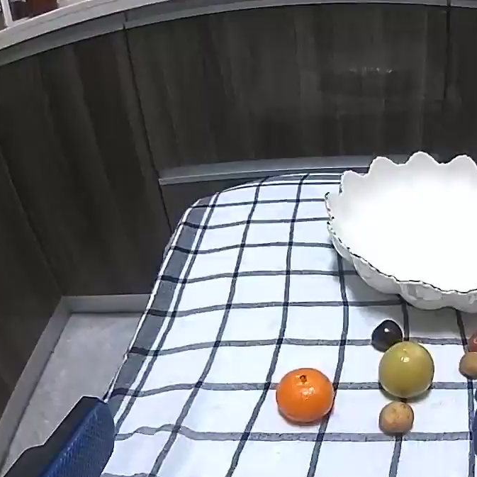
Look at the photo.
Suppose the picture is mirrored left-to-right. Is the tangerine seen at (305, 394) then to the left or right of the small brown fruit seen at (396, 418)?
right
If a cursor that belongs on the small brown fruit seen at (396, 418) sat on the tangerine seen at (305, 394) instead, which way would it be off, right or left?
left
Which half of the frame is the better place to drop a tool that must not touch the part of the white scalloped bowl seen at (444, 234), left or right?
left
